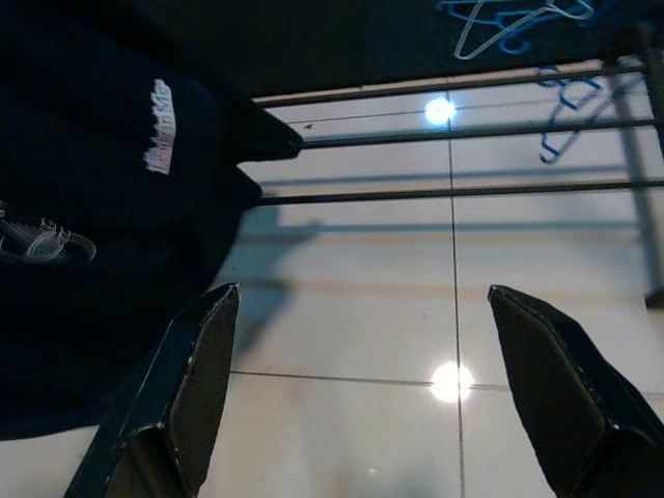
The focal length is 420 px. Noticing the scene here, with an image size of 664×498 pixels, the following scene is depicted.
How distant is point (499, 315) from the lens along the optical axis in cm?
10.7

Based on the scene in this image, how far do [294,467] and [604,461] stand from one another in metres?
0.581

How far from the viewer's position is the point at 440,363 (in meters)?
0.592

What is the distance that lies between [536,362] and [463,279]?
0.570 m

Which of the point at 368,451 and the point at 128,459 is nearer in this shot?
the point at 128,459

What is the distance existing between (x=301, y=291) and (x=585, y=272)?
0.420m

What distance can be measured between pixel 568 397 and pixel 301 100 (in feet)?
2.635

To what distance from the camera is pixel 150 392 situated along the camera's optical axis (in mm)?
70

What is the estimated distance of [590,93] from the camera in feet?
2.257

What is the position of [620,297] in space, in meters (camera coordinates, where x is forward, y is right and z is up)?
(0.569, 0.392, -0.072)

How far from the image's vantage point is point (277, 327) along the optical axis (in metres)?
0.664

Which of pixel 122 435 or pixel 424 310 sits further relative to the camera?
pixel 424 310

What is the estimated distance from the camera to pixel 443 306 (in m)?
0.625

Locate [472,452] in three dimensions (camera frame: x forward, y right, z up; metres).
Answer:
(0.539, 0.181, -0.269)

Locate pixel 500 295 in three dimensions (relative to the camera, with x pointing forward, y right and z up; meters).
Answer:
(0.107, 0.043, -0.013)

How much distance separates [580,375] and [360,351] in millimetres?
564

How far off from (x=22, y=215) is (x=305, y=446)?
0.441 meters

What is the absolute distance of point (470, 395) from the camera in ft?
1.860

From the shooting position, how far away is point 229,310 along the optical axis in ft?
0.333

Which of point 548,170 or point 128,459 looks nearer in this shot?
point 128,459

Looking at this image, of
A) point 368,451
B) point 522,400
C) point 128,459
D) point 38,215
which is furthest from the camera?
point 368,451

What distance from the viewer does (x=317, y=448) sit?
577mm

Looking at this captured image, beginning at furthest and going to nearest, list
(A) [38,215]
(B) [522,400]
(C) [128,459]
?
(A) [38,215], (B) [522,400], (C) [128,459]
